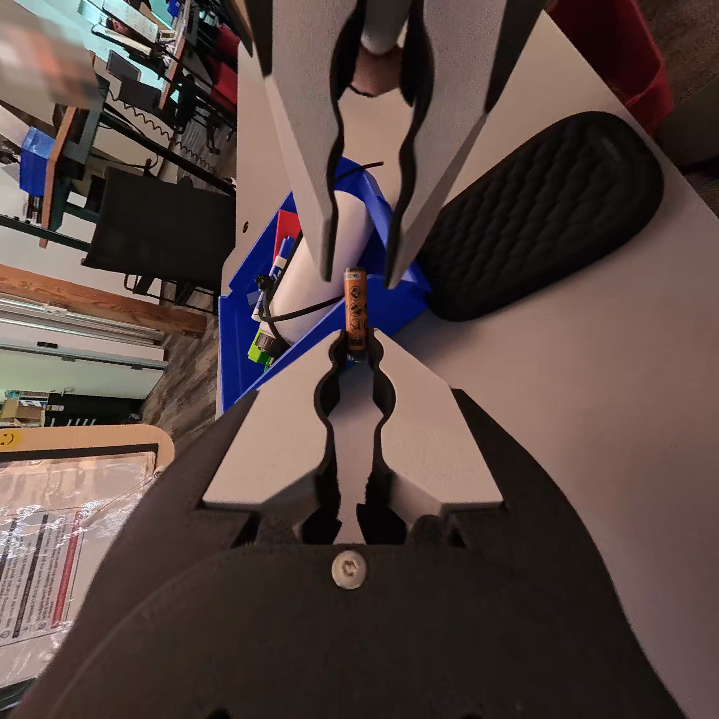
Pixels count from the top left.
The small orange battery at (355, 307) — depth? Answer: Approx. 5.4 inches.
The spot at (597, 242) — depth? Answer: Approx. 8.2 inches.
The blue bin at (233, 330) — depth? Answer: Approx. 18.6 inches.
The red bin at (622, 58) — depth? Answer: Approx. 28.3 inches.
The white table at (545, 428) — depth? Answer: Approx. 8.9 inches.
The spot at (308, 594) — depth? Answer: Approx. 1.9 inches.
